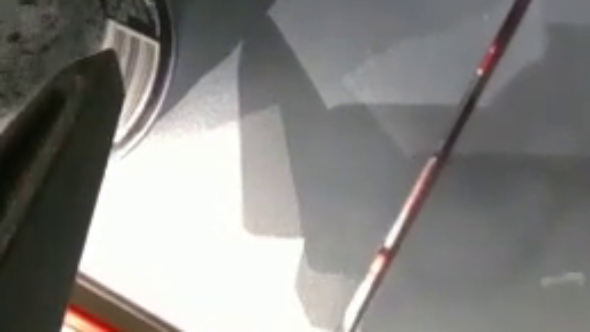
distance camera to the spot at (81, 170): 108 mm.
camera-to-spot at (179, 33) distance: 195 mm.
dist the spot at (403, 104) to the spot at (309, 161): 28 mm.
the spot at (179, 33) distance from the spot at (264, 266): 63 mm.
